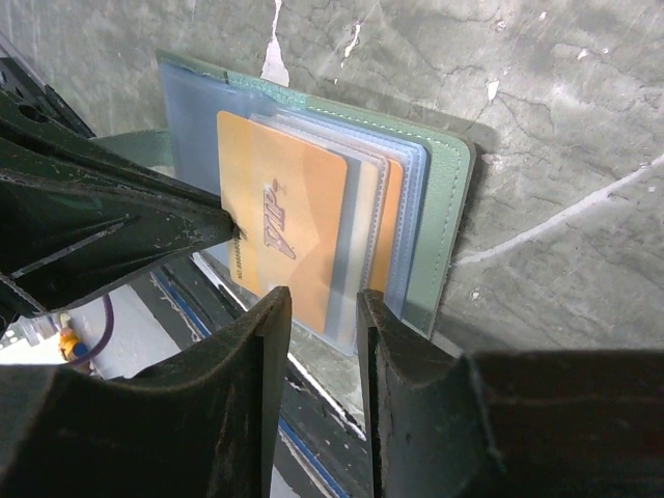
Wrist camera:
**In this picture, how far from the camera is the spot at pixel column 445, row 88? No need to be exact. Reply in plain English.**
The image puts the spot at pixel column 445, row 88 at a depth of 0.11 m.

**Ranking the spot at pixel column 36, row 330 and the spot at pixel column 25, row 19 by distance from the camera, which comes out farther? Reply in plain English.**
Ranking the spot at pixel column 36, row 330 and the spot at pixel column 25, row 19 by depth, the farther comes out as the spot at pixel column 36, row 330.

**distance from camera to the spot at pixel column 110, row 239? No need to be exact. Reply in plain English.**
The depth of the spot at pixel column 110, row 239 is 0.16 m.

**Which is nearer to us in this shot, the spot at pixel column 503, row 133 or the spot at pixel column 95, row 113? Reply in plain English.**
Of the spot at pixel column 503, row 133 and the spot at pixel column 95, row 113, the camera is closer to the spot at pixel column 503, row 133.

